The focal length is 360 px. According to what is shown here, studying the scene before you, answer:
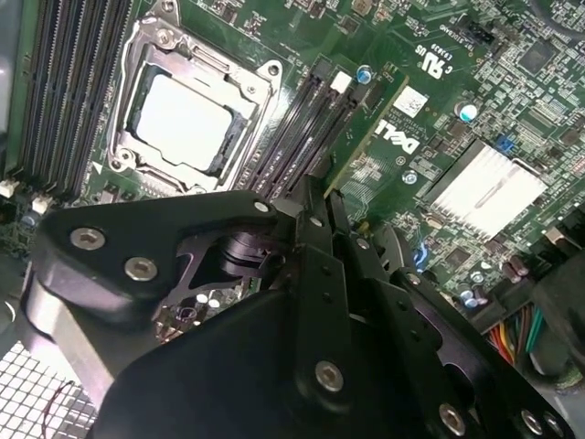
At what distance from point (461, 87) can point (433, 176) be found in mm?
48

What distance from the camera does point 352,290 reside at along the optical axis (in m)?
0.112

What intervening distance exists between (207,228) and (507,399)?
3.34 inches

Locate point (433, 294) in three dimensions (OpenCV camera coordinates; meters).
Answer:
(0.047, 0.026, 0.119)

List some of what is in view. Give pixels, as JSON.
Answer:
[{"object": "green board", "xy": [365, 137]}]

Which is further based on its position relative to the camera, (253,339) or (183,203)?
(183,203)

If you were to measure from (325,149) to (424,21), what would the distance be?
73 mm

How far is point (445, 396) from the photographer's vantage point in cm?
7.2

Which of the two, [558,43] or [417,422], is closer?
[417,422]

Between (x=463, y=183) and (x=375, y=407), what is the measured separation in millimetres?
150

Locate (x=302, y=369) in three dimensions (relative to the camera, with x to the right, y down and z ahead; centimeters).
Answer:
(0.2, 2.7, 6.4)

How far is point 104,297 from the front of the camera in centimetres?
6.7

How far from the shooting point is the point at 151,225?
3.37 inches

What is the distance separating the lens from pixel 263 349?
2.85 inches

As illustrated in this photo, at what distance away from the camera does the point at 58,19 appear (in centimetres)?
17.1

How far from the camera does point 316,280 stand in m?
0.090

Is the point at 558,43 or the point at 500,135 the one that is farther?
the point at 500,135

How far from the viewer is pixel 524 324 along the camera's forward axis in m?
0.213
